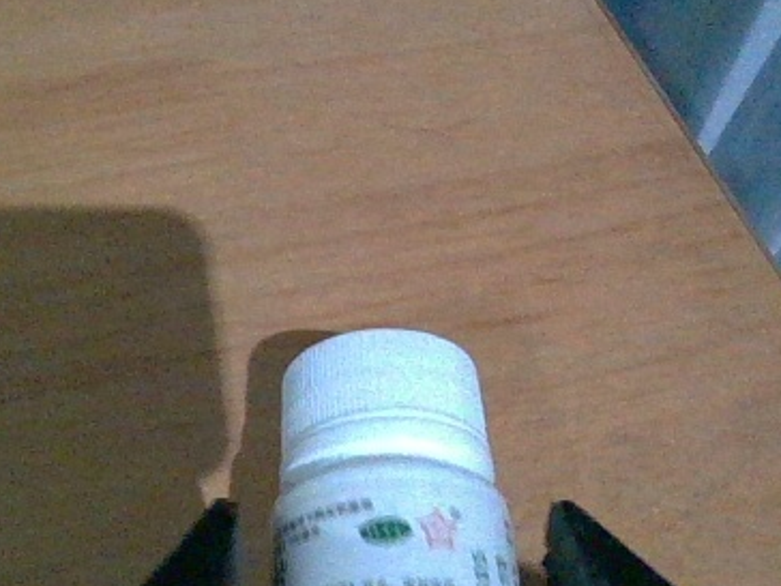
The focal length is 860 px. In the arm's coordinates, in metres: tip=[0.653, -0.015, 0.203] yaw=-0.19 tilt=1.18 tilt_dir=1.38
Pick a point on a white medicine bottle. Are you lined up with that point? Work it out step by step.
White medicine bottle: pixel (387, 567)
Where the gripper would land if it went straight down: (385, 532)
Offset right in the image ≈ 0.000 m
Offset up in the image ≈ -0.008 m
Image right, in the arm's axes = (cos(yaw), sin(yaw)) = (cos(-0.19), sin(-0.19)) = (0.982, -0.189)
Image up, in the arm's axes = (-sin(yaw), cos(yaw)) = (0.189, 0.982)
Move = offset right × image right + offset up × image up = 0.000 × (0.982, -0.189) + (-0.008) × (0.189, 0.982) = (-0.002, -0.008) m
New position = tip + move = (0.653, -0.015) + (-0.002, -0.008) = (0.651, -0.023) m
Length of the move = √((-0.002)² + (-0.008)²) = 0.008 m
Lined up (within 0.02 m)? 0.008 < 0.02, so yes
